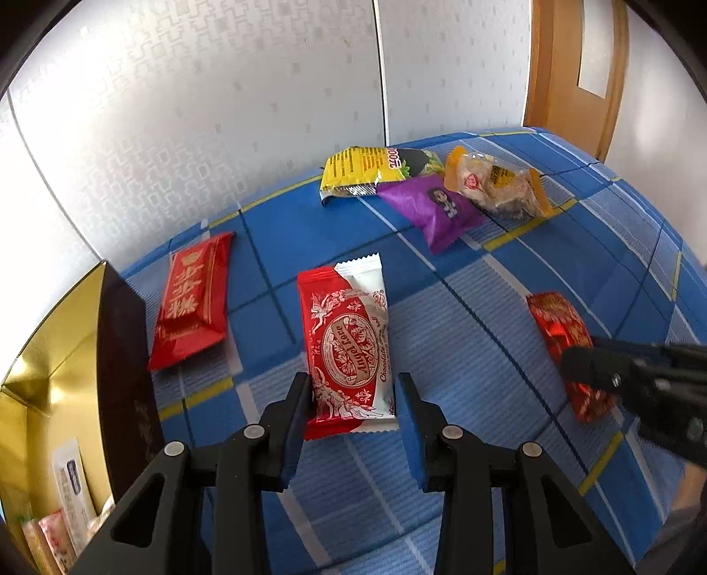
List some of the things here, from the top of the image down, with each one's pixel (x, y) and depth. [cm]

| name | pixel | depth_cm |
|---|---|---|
| purple candy | [442, 215] | 16.1 |
| red candy packet | [344, 309] | 12.9 |
| red candy packet | [191, 318] | 15.1 |
| red candy packet | [561, 327] | 11.3 |

